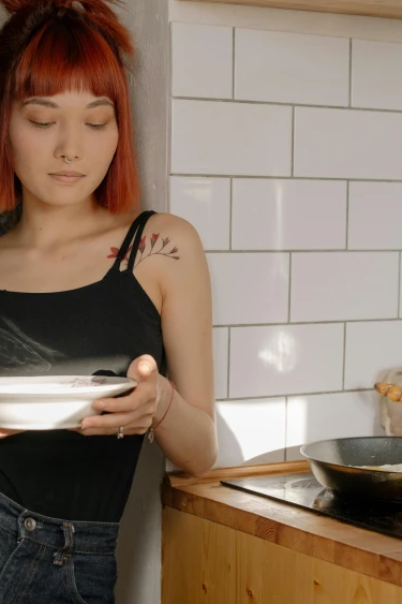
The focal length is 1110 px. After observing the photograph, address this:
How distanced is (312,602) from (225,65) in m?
0.83

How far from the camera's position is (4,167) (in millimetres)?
1727

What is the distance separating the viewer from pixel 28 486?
153 cm

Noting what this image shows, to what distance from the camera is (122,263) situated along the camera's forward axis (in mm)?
1629

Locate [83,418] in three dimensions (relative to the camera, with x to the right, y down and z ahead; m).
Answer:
(-0.14, 0.14, 1.33)

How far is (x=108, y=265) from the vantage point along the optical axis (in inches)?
64.4

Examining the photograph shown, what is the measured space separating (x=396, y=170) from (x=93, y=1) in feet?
1.98

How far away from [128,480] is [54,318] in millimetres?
260

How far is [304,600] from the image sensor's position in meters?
1.46

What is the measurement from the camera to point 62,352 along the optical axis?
1566 millimetres

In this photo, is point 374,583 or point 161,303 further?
point 161,303

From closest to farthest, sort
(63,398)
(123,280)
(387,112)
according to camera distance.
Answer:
(63,398)
(123,280)
(387,112)

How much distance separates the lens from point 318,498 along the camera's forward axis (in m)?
1.60

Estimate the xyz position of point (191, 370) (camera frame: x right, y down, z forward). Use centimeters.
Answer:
(-1, 10, 162)

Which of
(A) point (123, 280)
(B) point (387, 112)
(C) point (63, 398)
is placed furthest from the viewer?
(B) point (387, 112)

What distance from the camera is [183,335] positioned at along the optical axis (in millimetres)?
1611

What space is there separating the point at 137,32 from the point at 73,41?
184 millimetres

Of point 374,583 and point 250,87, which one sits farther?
point 250,87

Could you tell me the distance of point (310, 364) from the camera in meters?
1.88

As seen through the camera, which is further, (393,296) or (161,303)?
(393,296)

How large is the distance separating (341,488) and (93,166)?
0.59 m

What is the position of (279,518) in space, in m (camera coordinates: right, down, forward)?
(0.11, 0.29, 1.51)

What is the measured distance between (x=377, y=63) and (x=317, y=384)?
56 centimetres
